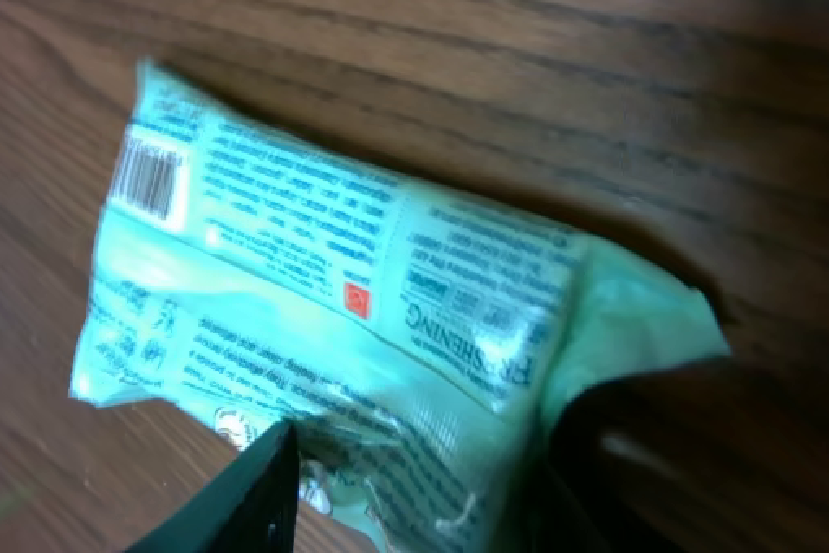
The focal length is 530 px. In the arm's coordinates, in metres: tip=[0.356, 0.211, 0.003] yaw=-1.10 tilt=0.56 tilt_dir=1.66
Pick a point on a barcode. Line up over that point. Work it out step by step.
Barcode: at (148, 161)
Going straight down, the gripper lands at: (405, 451)
Error right in the picture ≈ -0.060 m
Error up in the picture ≈ 0.051 m
Picture right, in the arm's axes = (cos(yaw), sin(yaw)) = (cos(-1.10), sin(-1.10)) = (0.454, -0.891)
Picture up, in the arm's axes = (-sin(yaw), cos(yaw)) = (0.891, 0.454)
Move = error right · picture right + error up · picture up = -0.060 · (0.454, -0.891) + 0.051 · (0.891, 0.454) = (0.018, 0.077) m
Goal = tip + move = (0.356, 0.211) + (0.018, 0.077) = (0.374, 0.288) m
Length of the move = √(0.018² + 0.077²) = 0.079 m
Lined up to begin with (within 0.02 m)? 0.079 ≥ 0.02, so no
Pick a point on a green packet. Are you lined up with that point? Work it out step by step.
Green packet: at (330, 295)
Going straight down, the gripper lands at: (405, 451)
Error right in the picture ≈ -0.011 m
Error up in the picture ≈ 0.030 m
Picture right, in the arm's axes = (cos(yaw), sin(yaw)) = (cos(-1.10), sin(-1.10)) = (0.454, -0.891)
Picture up, in the arm's axes = (-sin(yaw), cos(yaw)) = (0.891, 0.454)
Move = error right · picture right + error up · picture up = -0.011 · (0.454, -0.891) + 0.030 · (0.891, 0.454) = (0.022, 0.023) m
Goal = tip + move = (0.356, 0.211) + (0.022, 0.023) = (0.378, 0.234) m
Length of the move = √(0.022² + 0.023²) = 0.032 m
Lined up (within 0.02 m)? 0.032 ≥ 0.02, so no
